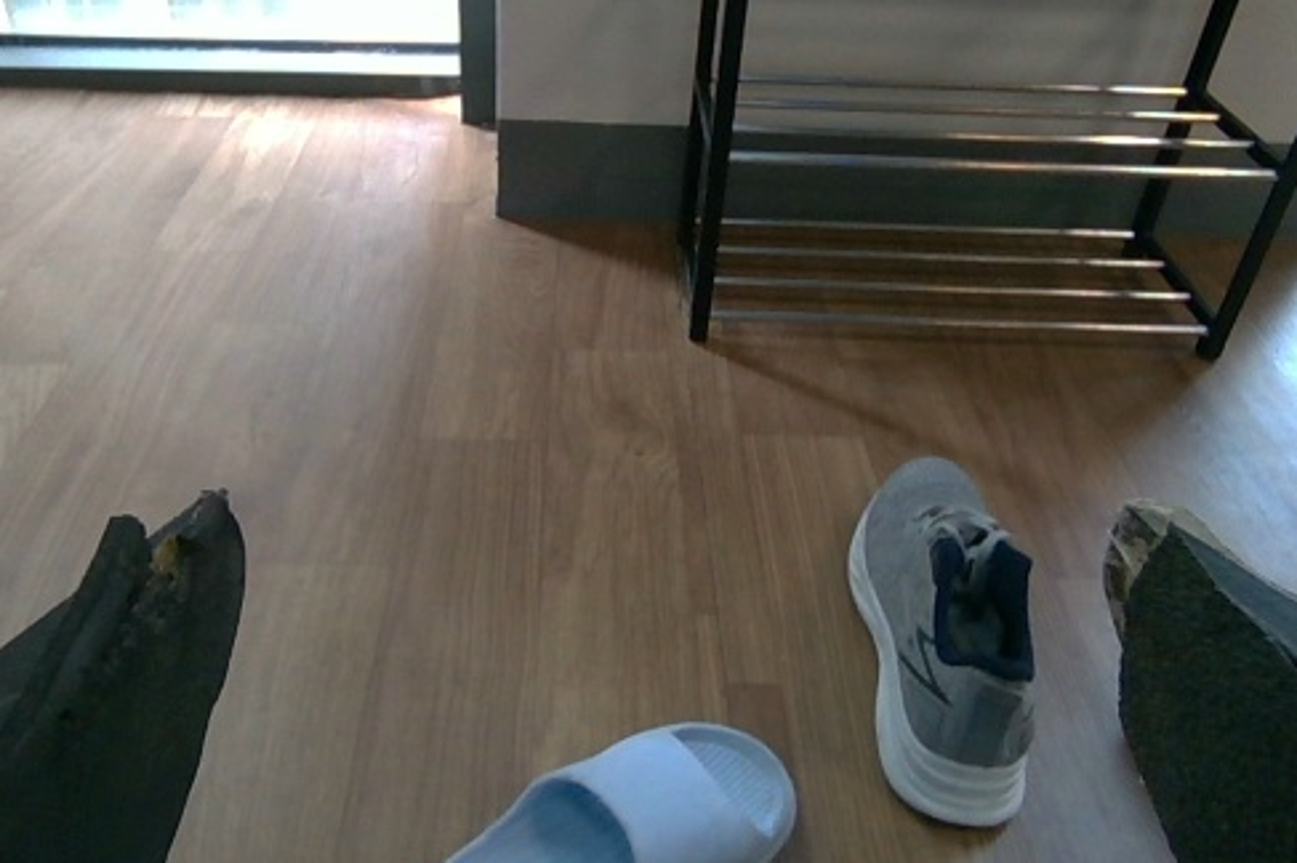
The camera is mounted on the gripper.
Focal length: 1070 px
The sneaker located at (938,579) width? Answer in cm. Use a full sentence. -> A gripper closing on the sneaker located at (938,579) needs an opening of about 8.8 centimetres.
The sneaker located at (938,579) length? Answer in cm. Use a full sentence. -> Along its longest axis, the sneaker located at (938,579) measures 22.3 centimetres.
